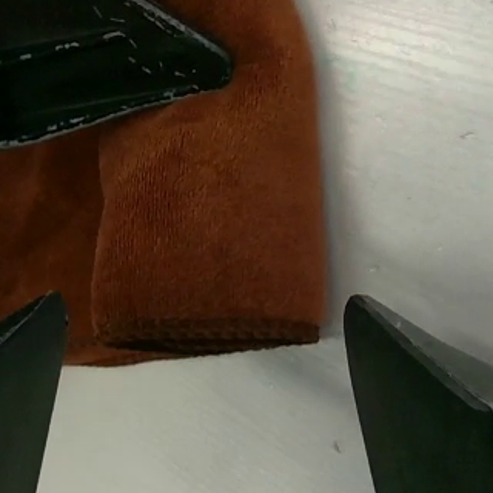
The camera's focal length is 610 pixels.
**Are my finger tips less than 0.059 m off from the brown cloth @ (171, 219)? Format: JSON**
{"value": true}

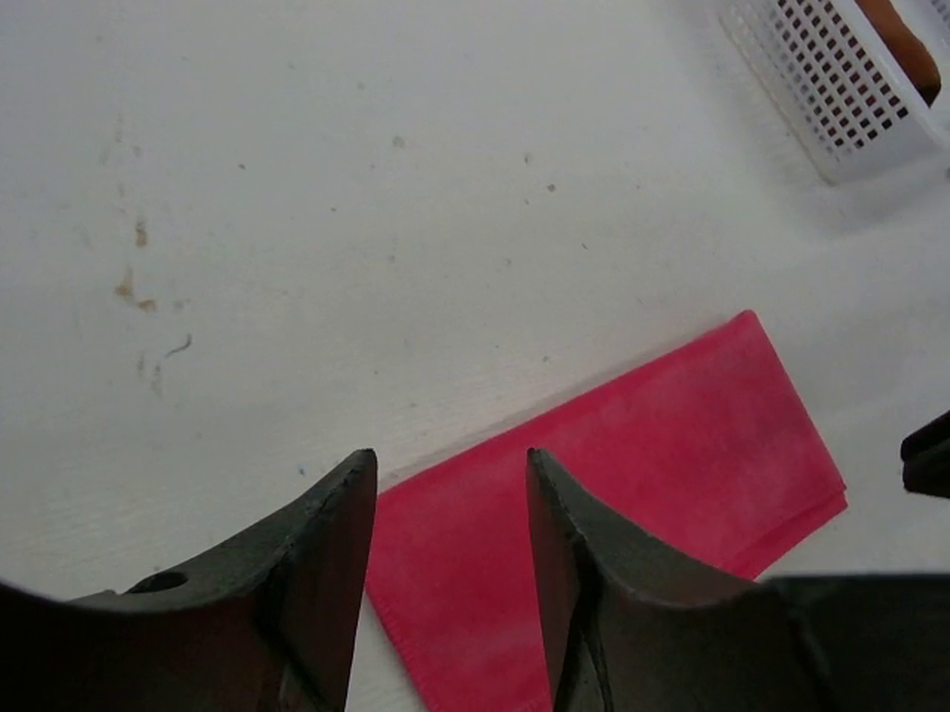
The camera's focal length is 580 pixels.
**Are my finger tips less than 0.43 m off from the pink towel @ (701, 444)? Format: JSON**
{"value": true}

